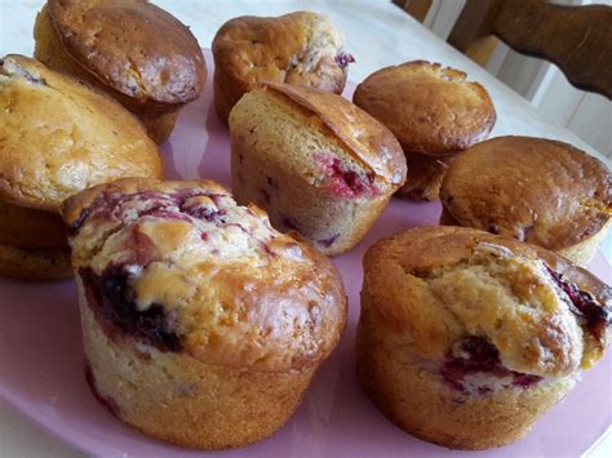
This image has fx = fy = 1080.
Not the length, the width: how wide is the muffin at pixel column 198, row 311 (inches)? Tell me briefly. 3.1 inches
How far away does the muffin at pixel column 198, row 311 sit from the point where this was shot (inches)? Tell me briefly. Roughly 10.6 inches from the viewpoint.
